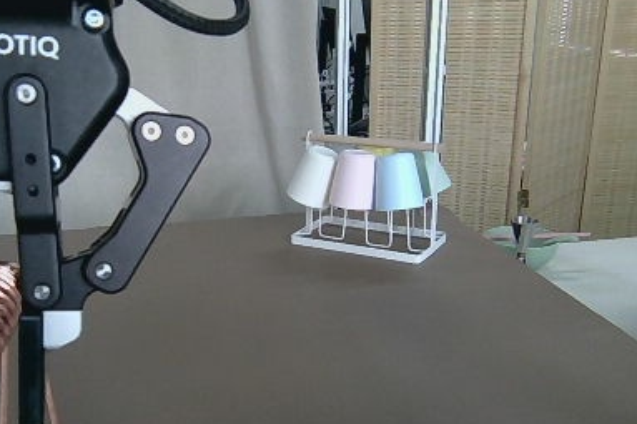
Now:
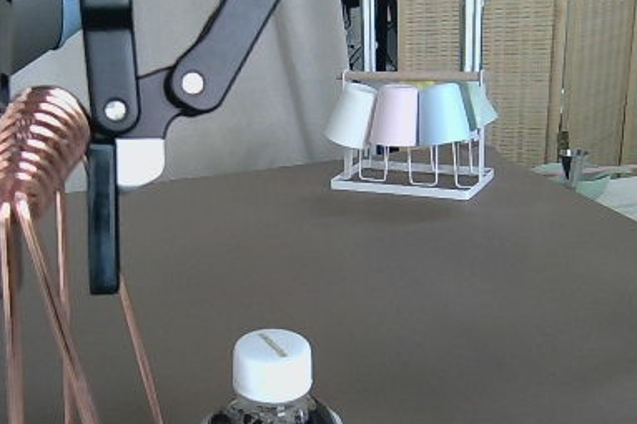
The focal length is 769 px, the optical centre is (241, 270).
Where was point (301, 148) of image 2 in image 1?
[272, 193]
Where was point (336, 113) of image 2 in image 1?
[299, 173]
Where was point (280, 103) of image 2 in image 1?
[253, 147]
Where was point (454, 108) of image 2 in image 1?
[409, 176]
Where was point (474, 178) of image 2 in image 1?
[427, 242]
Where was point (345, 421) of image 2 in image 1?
out of view
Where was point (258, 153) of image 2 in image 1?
[230, 194]
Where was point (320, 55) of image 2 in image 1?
[294, 103]
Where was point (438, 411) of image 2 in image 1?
out of view
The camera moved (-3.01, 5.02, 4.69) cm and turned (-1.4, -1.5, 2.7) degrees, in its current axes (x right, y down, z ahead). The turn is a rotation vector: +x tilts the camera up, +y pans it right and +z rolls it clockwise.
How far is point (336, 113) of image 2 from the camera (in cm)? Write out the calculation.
Match in image 1: (299, 173)
Lens distortion: small
Corrected for the turn = (299, 173) rotated by (1.4, 1.5, -2.7) degrees = (314, 150)
Parallax in y = 150 − 113 = 37 px
Pixels from centre = 150 − 270 = -120 px
Depth = (focal length × move down − pixels from centre × move ahead) / parallax = (769 × 5.02 − (-120) × 4.69) / 37 = (3860.38 − (-562.8)) / 37 = 4423.18 / 37 = 119.5 cm
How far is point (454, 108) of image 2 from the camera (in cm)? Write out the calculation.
Match in image 1: (409, 176)
Lens distortion: small
Corrected for the turn = (409, 176) rotated by (1.4, 1.5, -2.7) degrees = (426, 148)
Parallax in y = 148 − 108 = 40 px
Pixels from centre = 148 − 270 = -122 px
Depth = (focal length × move down − pixels from centre × move ahead) / parallax = (769 × 5.02 − (-122) × 4.69) / 40 = (3860.38 − (-572.18)) / 40 = 4432.56 / 40 = 110.8 cm
